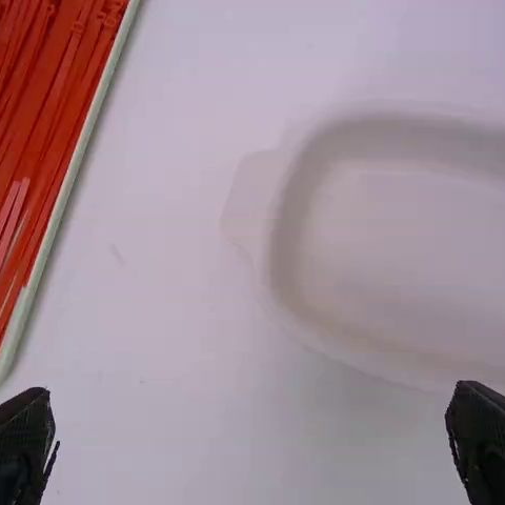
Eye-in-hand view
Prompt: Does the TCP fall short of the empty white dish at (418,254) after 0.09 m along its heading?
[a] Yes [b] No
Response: a

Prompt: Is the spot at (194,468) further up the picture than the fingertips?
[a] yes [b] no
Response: b

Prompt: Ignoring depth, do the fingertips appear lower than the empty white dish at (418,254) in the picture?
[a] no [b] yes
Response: b

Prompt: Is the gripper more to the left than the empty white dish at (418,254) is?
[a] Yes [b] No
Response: a

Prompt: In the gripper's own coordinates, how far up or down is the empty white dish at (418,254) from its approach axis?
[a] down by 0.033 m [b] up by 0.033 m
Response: a

